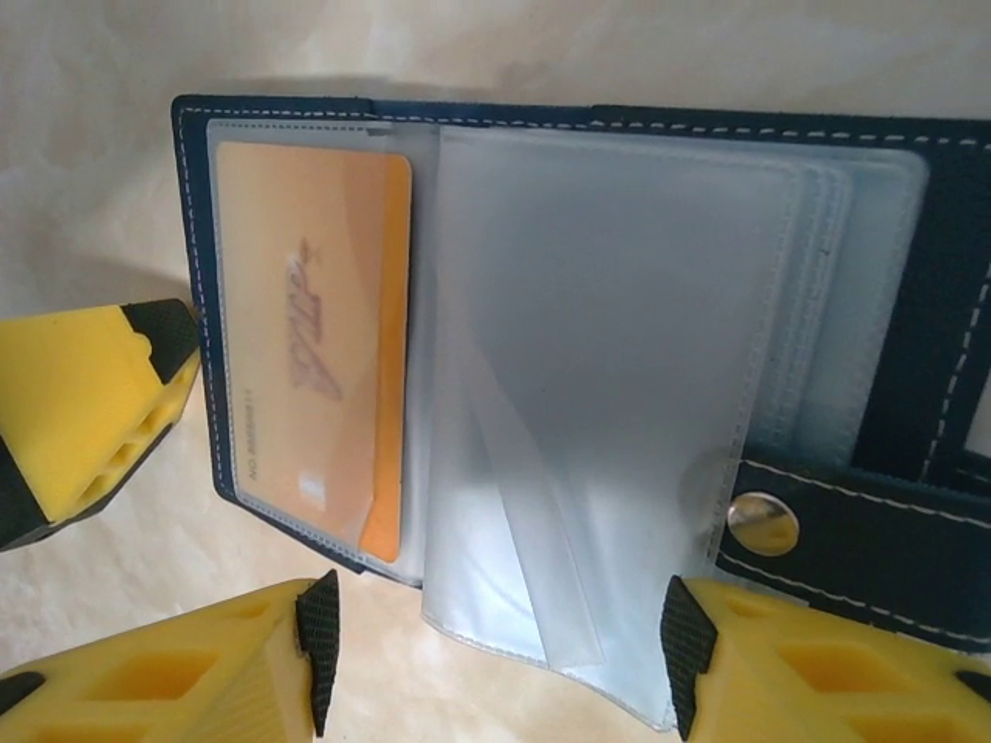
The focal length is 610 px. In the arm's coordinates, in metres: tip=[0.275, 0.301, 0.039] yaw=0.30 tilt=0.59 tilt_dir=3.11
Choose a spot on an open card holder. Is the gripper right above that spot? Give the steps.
Open card holder: pixel (914, 140)
Where the gripper would land: (556, 550)
Offset right in the picture ≈ 0.044 m
Offset up in the picture ≈ 0.067 m
Picture right, in the arm's axes = (cos(yaw), sin(yaw)) = (cos(0.30), sin(0.30)) = (0.955, 0.296)
Picture up, in the arm's axes = (-sin(yaw), cos(yaw)) = (-0.296, 0.955)
Move = offset right · picture right + offset up · picture up = 0.044 · (0.955, 0.296) + 0.067 · (-0.296, 0.955) = (0.022, 0.077) m
Target = tip + move = (0.275, 0.301) + (0.022, 0.077) = (0.297, 0.378) m
Distance to move = √(0.022² + 0.077²) = 0.080 m
Lined up (within 0.02 m)? 0.080 ≥ 0.02, so no
